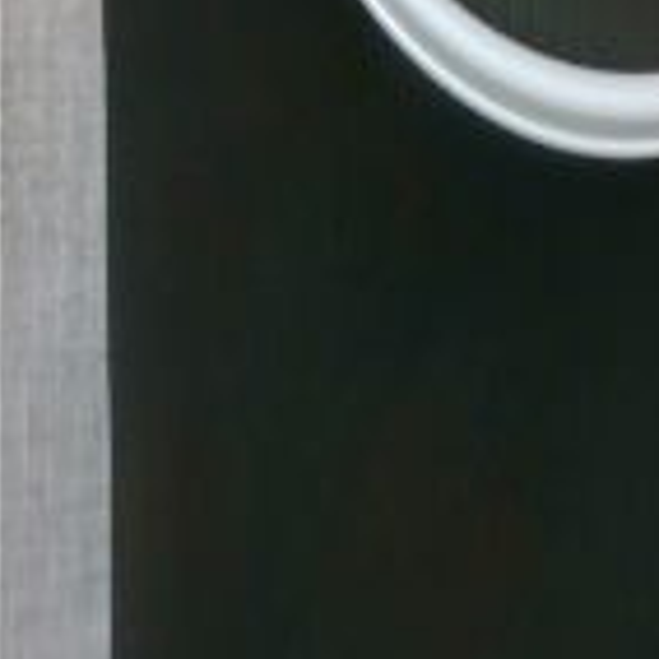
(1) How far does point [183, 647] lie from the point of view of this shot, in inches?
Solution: About 17.3 inches.
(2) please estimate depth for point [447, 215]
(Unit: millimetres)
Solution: Depth: 468 millimetres.
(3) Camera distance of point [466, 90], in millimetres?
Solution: Depth: 464 millimetres.
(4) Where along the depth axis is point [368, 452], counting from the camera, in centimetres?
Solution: Around 45.1 centimetres.
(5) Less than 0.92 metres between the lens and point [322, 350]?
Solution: yes
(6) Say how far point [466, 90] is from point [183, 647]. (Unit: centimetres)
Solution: Roughly 18.6 centimetres in a straight line.
